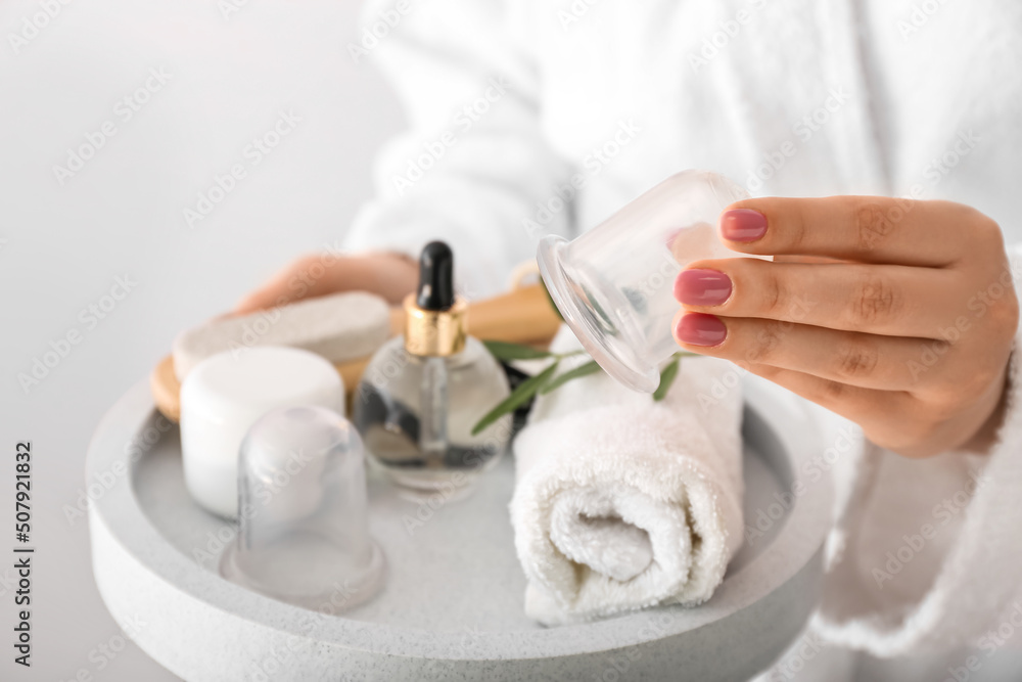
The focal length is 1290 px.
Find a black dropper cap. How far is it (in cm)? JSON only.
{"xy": [435, 277], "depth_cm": 45.9}
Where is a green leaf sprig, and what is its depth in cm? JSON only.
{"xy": [550, 377], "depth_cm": 49.2}
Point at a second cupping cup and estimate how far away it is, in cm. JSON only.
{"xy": [637, 273], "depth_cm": 39.5}
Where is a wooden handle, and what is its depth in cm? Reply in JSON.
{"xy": [483, 324], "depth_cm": 54.4}
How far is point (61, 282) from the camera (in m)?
0.745
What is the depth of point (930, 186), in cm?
56.4
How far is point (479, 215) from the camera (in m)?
0.690
